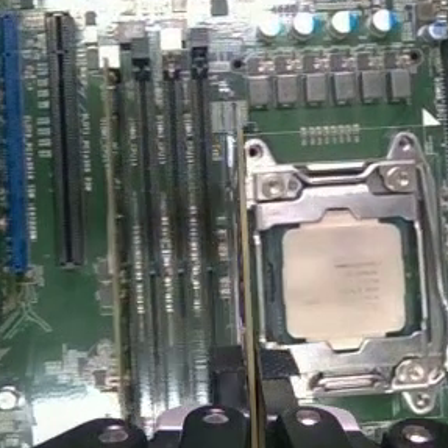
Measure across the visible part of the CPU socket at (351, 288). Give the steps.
Real size ≈ 8.3 cm
Edge pixels: (343, 161), (358, 393)
Size in pixels = √((358 - 343)² + (393 - 161)²) = 232 px
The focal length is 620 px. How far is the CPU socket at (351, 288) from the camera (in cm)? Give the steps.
Distance from the camera = focal length × real size / size in pixels = 620 × 8.3 / 232 = 22.2 cm
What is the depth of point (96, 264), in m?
0.223
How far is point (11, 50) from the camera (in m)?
0.219
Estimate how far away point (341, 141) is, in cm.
22.8
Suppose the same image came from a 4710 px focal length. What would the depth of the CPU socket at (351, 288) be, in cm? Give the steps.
Distance from the camera = focal length × real size / size in pixels = 4710 × 8.3 / 232 = 168.5 cm
